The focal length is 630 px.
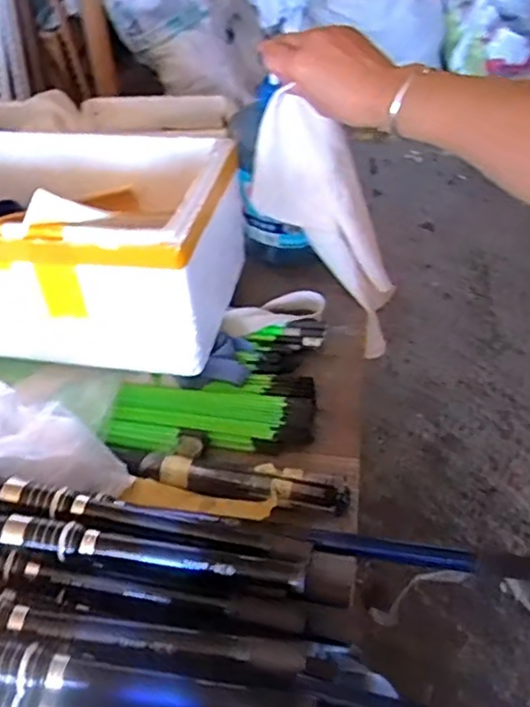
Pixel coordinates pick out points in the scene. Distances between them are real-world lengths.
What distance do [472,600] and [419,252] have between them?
94.4cm

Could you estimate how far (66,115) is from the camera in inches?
50.43

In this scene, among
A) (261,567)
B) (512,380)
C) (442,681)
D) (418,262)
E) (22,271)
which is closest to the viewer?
(261,567)

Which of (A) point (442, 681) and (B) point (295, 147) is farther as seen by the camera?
(A) point (442, 681)

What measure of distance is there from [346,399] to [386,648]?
0.800 m

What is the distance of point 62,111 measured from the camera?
1.277 meters

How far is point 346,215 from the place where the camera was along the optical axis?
0.685 metres

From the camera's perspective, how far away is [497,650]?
4.142ft

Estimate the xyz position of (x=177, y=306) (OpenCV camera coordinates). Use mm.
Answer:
(-80, -44, 571)

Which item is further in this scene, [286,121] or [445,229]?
[445,229]

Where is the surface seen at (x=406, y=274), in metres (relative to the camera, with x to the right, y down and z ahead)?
(0.397, -0.226, 1.804)

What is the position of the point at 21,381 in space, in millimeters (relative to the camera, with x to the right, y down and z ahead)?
(-265, 30, 678)

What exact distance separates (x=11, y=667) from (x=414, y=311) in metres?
1.467

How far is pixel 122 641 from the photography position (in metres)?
0.417

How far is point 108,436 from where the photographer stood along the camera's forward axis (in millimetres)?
650

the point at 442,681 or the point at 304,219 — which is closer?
the point at 304,219

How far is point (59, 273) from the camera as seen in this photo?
0.565m

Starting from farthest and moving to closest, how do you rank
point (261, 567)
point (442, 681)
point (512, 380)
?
point (512, 380) > point (442, 681) > point (261, 567)

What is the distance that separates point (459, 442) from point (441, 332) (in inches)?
12.35

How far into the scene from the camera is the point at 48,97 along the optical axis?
1312 millimetres

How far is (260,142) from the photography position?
63.8cm

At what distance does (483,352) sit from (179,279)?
49.93 inches

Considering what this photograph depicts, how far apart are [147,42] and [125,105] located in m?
0.890
